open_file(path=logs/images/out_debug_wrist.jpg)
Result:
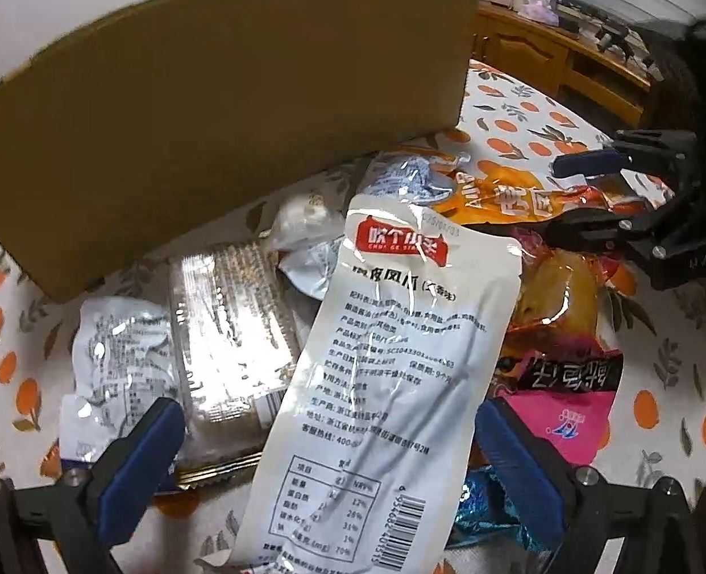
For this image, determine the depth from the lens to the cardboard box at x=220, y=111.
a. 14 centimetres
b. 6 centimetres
a
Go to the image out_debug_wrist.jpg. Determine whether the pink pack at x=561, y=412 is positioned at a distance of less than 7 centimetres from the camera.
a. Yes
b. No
b
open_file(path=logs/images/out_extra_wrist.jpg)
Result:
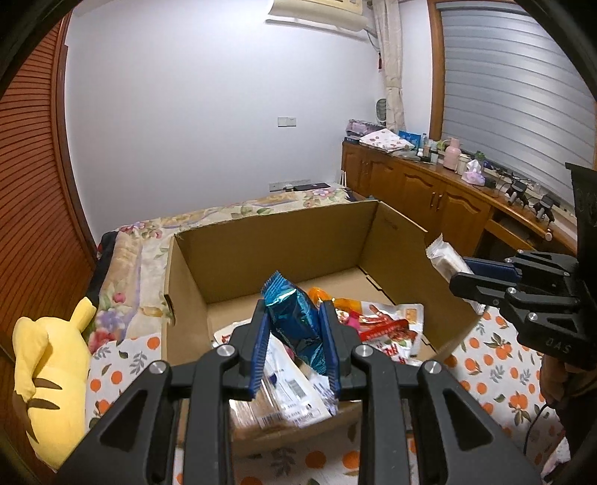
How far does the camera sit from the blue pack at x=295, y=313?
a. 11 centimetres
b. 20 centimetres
a
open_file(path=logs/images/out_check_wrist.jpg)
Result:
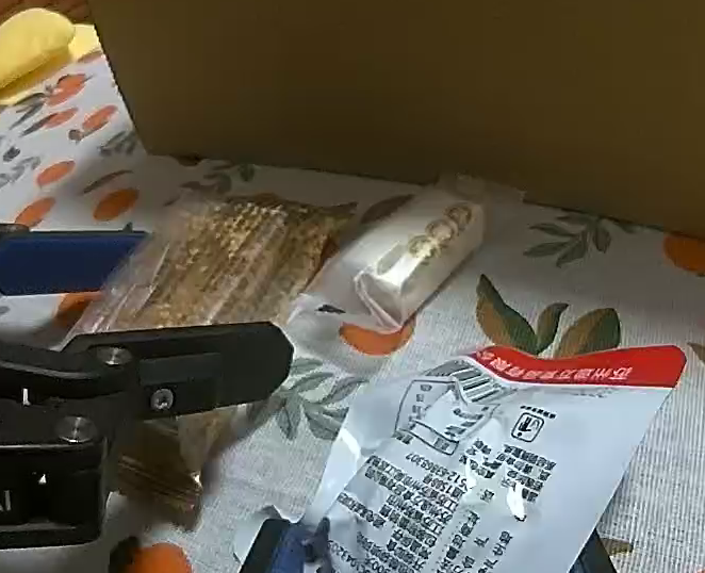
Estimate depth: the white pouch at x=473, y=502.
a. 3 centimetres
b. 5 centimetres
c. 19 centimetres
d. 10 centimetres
d
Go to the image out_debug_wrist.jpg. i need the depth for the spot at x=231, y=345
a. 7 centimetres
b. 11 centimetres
b
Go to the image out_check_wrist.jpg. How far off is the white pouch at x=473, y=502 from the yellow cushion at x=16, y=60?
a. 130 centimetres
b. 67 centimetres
b
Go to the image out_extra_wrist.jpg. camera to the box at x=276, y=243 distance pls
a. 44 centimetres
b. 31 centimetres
b
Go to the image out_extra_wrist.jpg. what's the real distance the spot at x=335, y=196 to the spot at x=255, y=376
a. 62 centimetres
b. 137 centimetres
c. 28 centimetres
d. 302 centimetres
b
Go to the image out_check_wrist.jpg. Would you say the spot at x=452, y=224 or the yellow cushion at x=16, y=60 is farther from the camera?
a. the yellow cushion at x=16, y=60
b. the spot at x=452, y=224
a
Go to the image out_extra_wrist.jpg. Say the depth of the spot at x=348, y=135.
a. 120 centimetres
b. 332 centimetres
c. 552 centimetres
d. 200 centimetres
d
